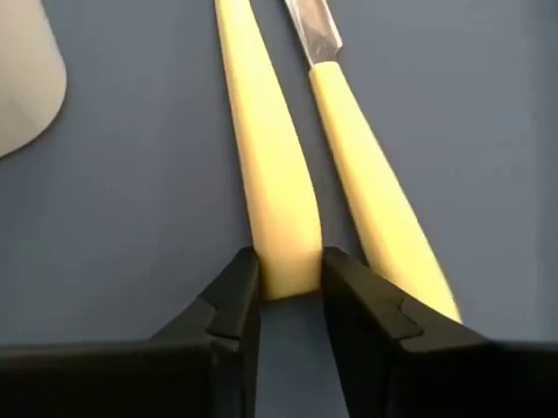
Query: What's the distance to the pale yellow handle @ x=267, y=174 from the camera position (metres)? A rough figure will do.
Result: 0.10
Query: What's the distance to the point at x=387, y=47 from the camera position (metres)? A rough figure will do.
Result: 0.14
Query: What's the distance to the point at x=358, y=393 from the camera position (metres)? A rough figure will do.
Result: 0.08
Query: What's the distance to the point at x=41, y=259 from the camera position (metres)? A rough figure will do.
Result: 0.10
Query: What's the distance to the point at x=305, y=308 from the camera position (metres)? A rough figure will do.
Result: 0.11
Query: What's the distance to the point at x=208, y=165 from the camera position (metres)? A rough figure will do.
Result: 0.12
